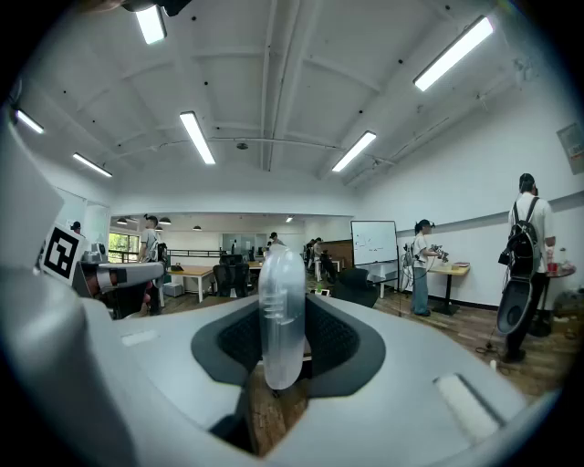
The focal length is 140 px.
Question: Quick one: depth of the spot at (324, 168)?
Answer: 361.2 cm

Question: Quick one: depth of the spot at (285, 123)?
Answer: 213.9 cm

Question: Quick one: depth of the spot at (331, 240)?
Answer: 579.5 cm

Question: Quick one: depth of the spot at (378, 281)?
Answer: 264.4 cm

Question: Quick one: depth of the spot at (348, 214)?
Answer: 405.7 cm

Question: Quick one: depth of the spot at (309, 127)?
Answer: 229.9 cm

